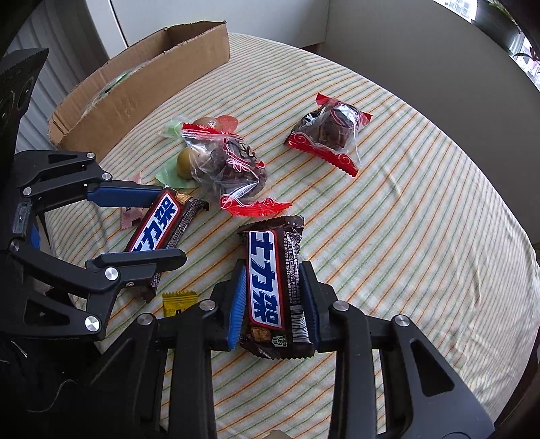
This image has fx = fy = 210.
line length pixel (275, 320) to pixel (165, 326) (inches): 2
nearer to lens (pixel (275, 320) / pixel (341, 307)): pixel (341, 307)
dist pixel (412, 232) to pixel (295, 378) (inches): 5
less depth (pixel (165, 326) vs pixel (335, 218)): pixel (165, 326)
